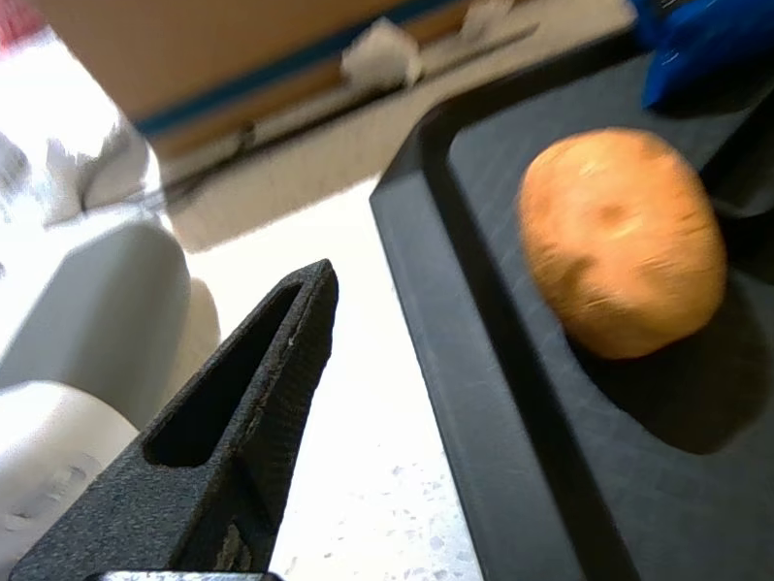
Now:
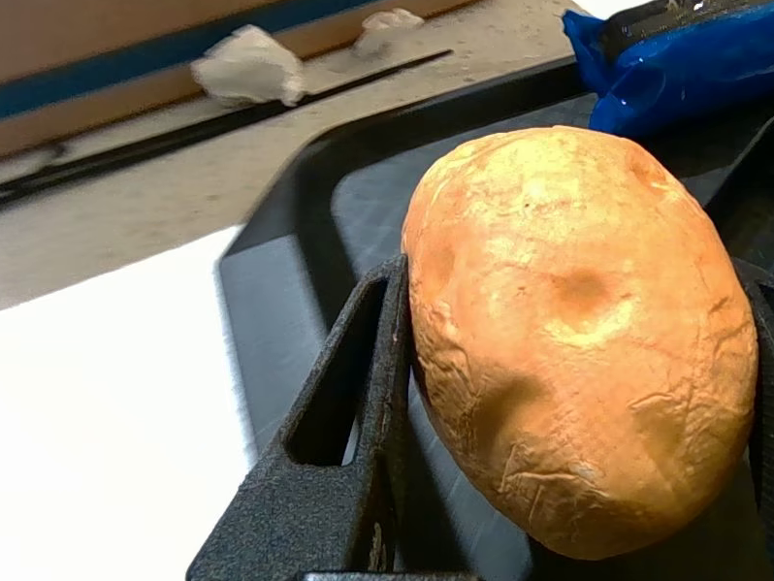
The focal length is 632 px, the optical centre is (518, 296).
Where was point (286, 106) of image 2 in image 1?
[408, 86]
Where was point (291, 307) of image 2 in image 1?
[423, 221]
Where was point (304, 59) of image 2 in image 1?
[422, 43]
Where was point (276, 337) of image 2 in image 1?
[414, 241]
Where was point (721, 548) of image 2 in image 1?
[737, 379]
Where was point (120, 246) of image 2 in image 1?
[298, 196]
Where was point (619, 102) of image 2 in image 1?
[671, 57]
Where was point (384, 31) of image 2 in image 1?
[483, 15]
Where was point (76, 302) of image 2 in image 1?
[272, 236]
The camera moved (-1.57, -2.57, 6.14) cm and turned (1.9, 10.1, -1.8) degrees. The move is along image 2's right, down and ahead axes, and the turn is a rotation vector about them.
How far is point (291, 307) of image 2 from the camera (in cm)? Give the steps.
Match in image 1: (423, 221)
Lens distortion: small
Without the rotation = (423, 221) rotated by (-1.9, -10.1, 1.8) degrees = (308, 235)
Shift in y = 235 − 307 = -72 px
Pixels from centre = 235 − 296 = -61 px
Depth = (focal length × move down − pixels from centre × move ahead) ÷ shift = (632 × (-2.57) − (-61) × 6.14) ÷ (-72) = (-1624.24 − (-374.54)) ÷ (-72) = -1249.7 ÷ (-72) = 17.4 cm
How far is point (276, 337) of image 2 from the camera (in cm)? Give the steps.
Match in image 1: (414, 241)
Lens distortion: small
Without the rotation = (414, 241) rotated by (-1.9, -10.1, 1.8) degrees = (297, 255)
Shift in y = 255 − 337 = -82 px
Pixels from centre = 255 − 296 = -41 px
Depth = (focal length × move down − pixels from centre × move ahead) ÷ shift = (632 × (-2.57) − (-41) × 6.14) ÷ (-82) = (-1624.24 − (-251.74)) ÷ (-82) = -1372.5 ÷ (-82) = 16.7 cm
